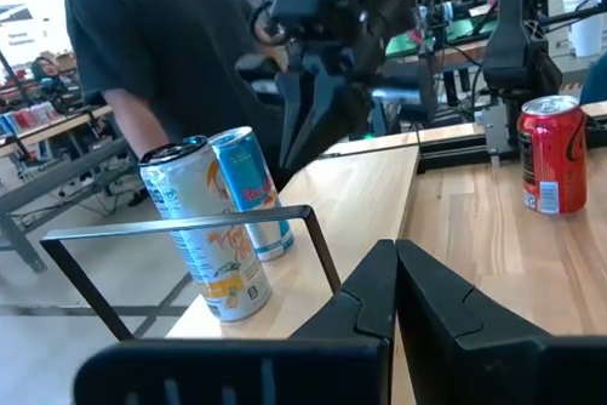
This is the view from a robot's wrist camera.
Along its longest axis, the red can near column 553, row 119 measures 126 millimetres.
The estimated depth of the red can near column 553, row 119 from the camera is 381 millimetres.
